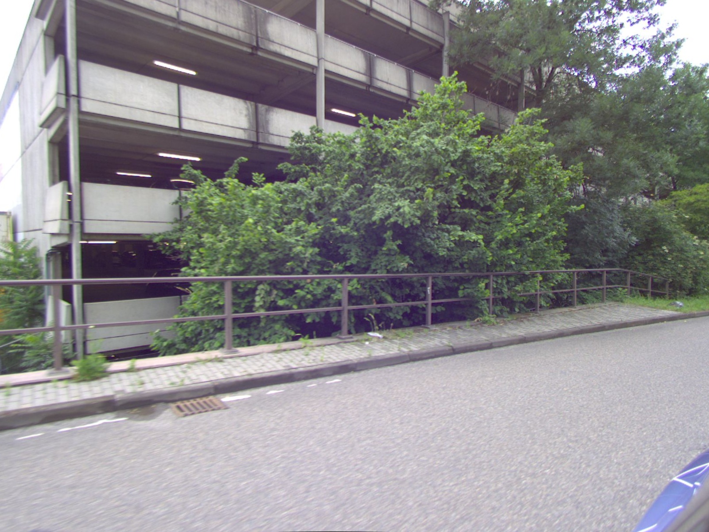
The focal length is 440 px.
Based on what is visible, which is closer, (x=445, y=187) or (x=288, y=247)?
(x=288, y=247)

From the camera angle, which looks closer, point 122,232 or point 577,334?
point 577,334

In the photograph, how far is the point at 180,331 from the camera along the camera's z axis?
8.36m

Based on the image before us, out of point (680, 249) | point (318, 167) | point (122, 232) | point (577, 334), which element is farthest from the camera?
point (680, 249)

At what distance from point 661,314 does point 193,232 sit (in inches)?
480

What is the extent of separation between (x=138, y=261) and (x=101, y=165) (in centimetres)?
1417

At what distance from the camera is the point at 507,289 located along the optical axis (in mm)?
10242

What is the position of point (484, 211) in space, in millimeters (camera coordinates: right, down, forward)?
(3144, -1291, 10860)

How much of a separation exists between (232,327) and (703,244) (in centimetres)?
1965

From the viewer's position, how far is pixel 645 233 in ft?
61.9

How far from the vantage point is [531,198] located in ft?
36.9

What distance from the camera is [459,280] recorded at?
32.1 ft

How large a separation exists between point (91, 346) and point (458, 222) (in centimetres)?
937

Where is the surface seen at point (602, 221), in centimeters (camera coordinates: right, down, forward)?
(891, -156, 1622)

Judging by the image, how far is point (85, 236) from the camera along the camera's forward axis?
34.7 ft

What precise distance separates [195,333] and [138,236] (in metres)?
4.58

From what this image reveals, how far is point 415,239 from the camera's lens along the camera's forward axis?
8618 mm

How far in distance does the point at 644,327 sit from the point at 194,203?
10167mm

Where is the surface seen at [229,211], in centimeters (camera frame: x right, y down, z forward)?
(-225, -95, 781)

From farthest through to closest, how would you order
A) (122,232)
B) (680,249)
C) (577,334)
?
(680,249) → (122,232) → (577,334)

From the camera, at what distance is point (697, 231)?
22341mm

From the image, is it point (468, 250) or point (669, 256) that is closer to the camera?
point (468, 250)

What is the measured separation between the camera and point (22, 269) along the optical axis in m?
13.1
